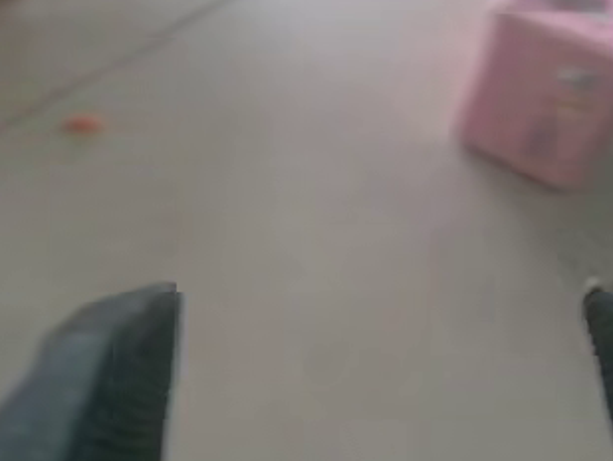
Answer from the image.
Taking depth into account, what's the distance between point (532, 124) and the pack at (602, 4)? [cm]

4.1 cm.

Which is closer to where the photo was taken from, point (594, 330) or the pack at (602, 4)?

Point (594, 330).

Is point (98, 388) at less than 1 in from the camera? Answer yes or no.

No.

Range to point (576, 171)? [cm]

25.8 cm.

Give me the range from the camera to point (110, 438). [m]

0.069 m.

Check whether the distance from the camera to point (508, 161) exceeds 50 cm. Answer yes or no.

No.

